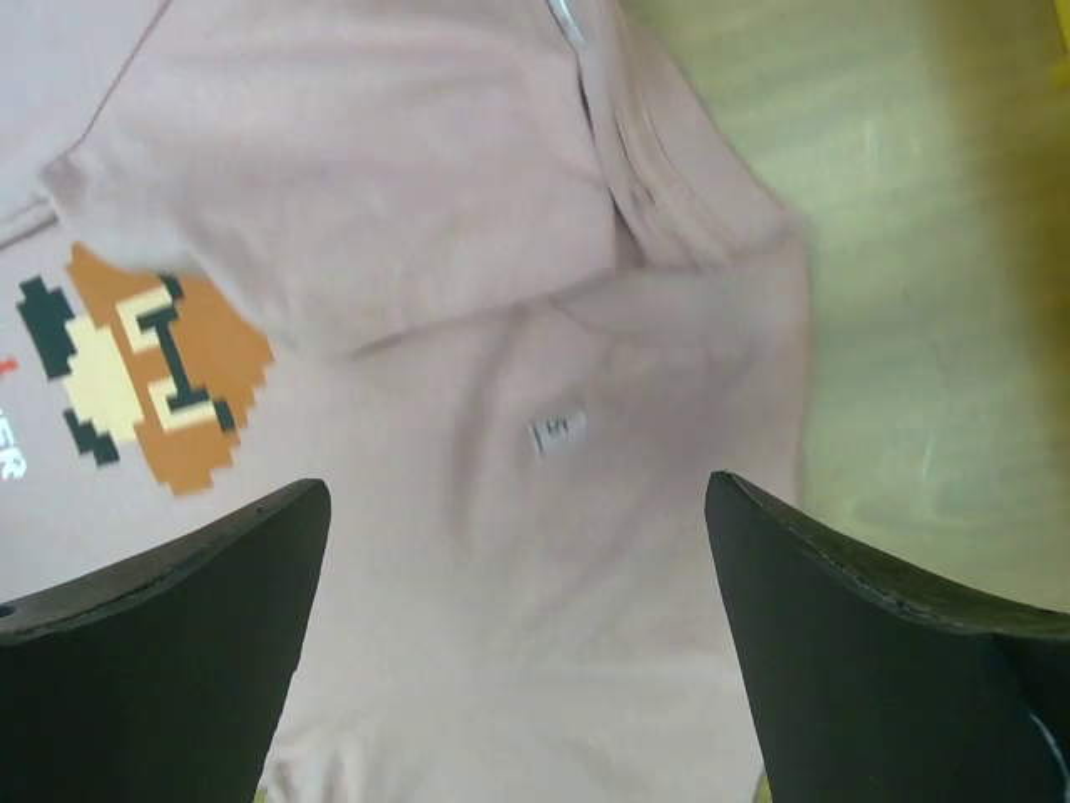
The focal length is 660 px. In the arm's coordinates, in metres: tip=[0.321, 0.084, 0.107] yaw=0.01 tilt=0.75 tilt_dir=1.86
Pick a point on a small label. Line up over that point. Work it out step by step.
Small label: pixel (559, 432)
Where the gripper would land: (584, 423)
Error right in the image ≈ -0.009 m
Error up in the image ≈ -0.003 m
Image right, in the arm's axes = (cos(yaw), sin(yaw)) = (cos(0.01), sin(0.01)) = (1.000, 0.010)
Image up, in the arm's axes = (-sin(yaw), cos(yaw)) = (-0.010, 1.000)
Move = error right × image right + error up × image up = -0.009 × (1.000, 0.010) + (-0.003) × (-0.010, 1.000) = (-0.009, -0.003) m
New position = tip + move = (0.321, 0.084) + (-0.009, -0.003) = (0.312, 0.081) m
Distance to move = √((-0.009)² + (-0.003)²) = 0.009 m
Already lined up (within 0.02 m)? 0.009 < 0.02, so yes
